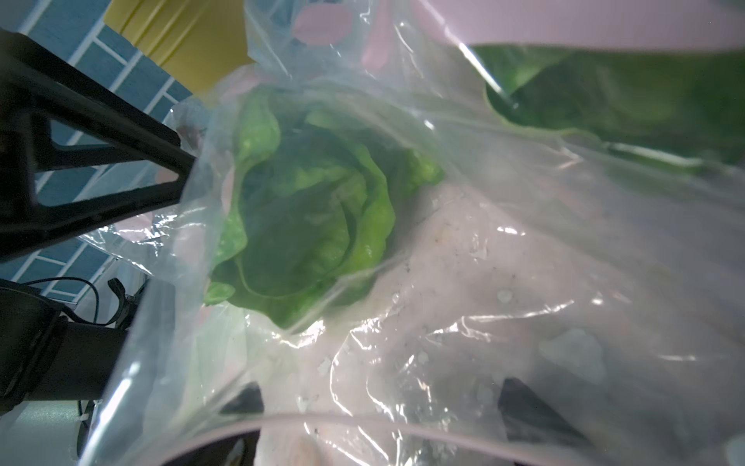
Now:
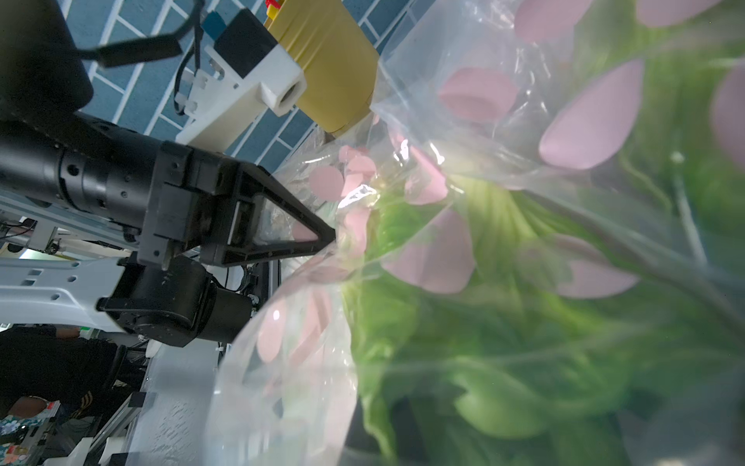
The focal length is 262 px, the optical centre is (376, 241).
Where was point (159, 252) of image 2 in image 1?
moved
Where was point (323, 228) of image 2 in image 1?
moved
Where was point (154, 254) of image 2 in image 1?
moved
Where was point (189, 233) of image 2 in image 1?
moved
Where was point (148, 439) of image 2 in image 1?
out of view
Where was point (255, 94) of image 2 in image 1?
moved
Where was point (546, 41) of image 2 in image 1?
out of view
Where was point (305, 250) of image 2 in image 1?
moved
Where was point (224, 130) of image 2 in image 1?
moved
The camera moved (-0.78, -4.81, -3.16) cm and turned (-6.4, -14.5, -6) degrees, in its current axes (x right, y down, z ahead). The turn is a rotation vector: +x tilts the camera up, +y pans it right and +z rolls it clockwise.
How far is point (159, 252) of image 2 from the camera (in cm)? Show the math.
In image 1: it moved, so can't triangulate
Estimated depth ≈ 14.1 cm
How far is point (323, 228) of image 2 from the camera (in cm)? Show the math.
In image 1: it moved, so can't triangulate
Estimated depth ≈ 18.1 cm
